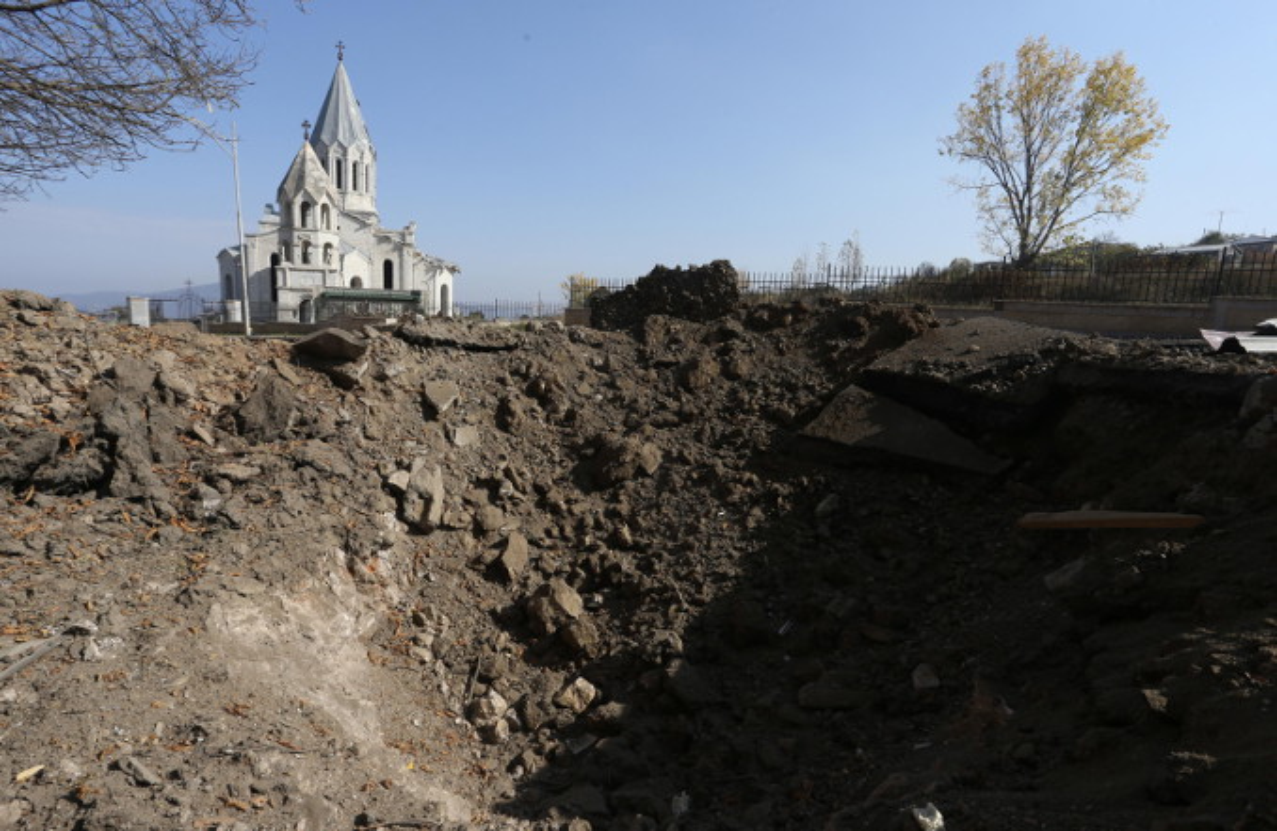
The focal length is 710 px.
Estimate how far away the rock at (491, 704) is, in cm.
459.4
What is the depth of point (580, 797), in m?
3.961
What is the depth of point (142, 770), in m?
2.886
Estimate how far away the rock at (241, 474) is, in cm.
482.4
